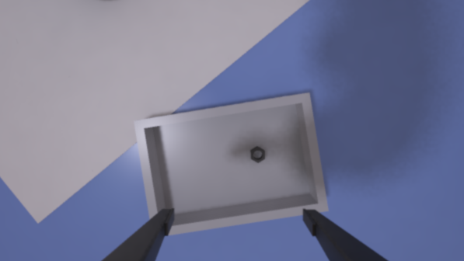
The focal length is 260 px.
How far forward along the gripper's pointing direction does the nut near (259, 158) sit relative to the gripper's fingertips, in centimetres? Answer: 9.5 centimetres.
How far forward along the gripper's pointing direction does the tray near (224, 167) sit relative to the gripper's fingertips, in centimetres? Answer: 10.0 centimetres.
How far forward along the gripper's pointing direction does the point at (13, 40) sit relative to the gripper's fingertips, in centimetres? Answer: 11.1 centimetres.
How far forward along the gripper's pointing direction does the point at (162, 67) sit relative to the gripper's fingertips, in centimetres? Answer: 10.7 centimetres.
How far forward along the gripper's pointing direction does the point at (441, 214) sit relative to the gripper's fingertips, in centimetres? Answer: 10.0 centimetres.
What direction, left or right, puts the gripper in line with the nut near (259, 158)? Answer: Right.
